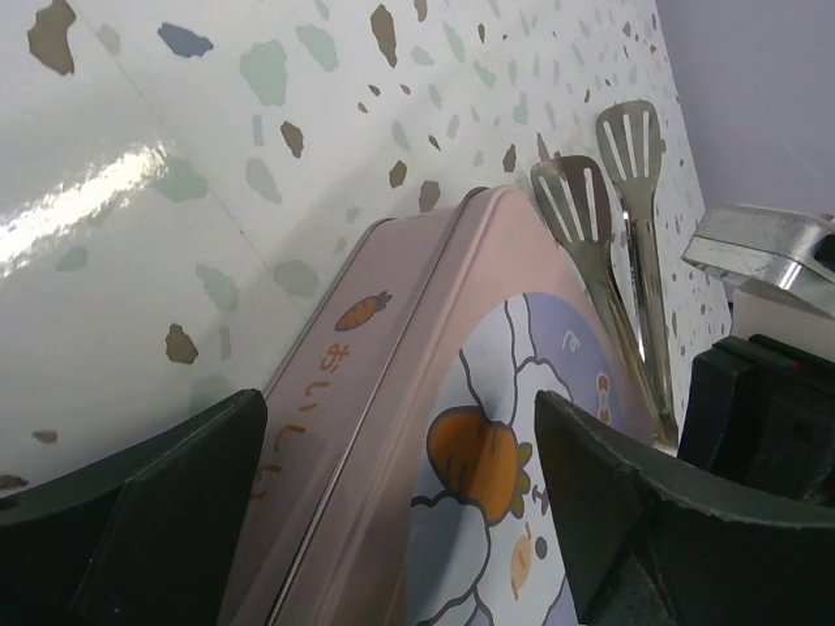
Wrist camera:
how far from the pink tin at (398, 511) are the gripper tips right now
Answer in cm. Answer in JSON.

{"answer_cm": 3.5}

